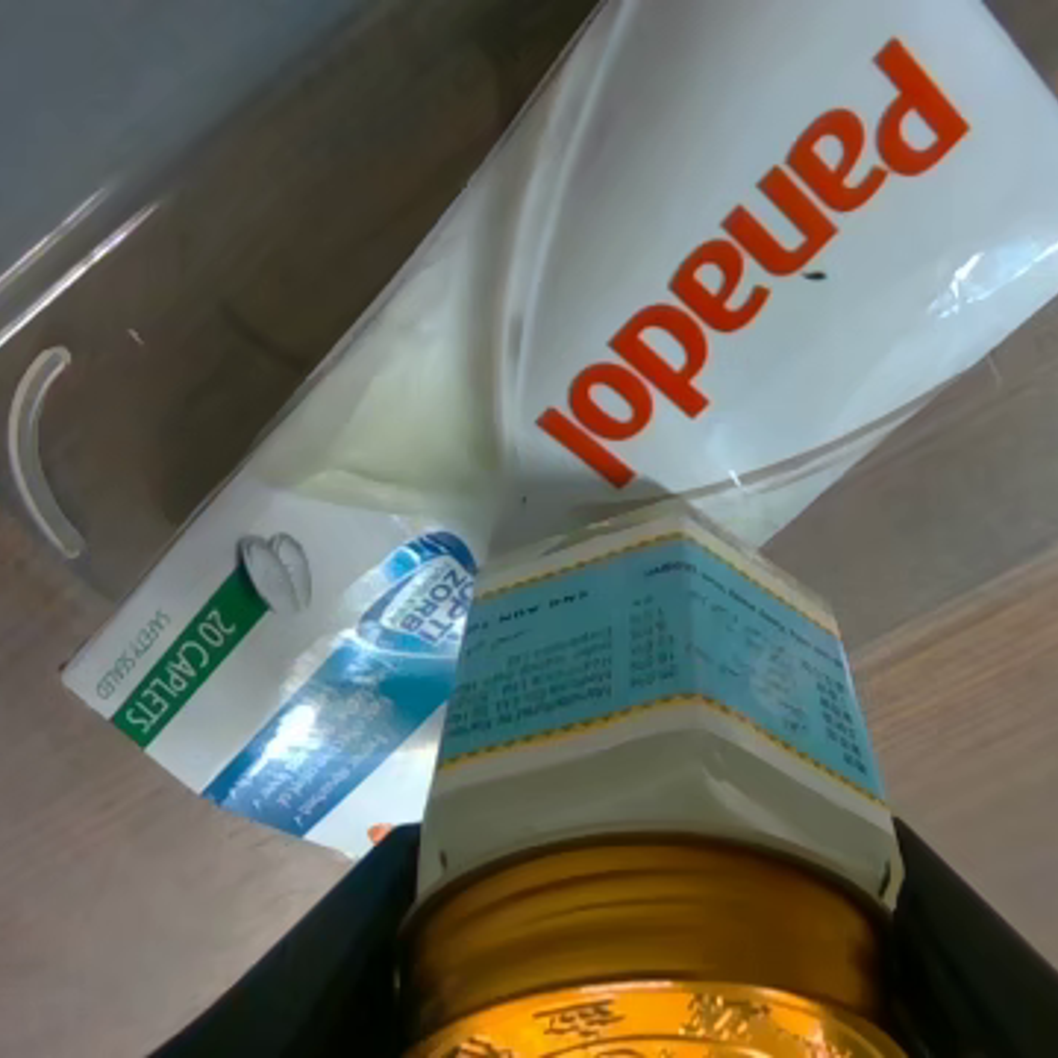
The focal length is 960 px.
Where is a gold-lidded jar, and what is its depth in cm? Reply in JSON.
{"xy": [639, 944], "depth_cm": 6.3}
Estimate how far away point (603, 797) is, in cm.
7.1
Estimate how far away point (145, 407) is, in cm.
13.1
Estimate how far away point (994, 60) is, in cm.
8.4
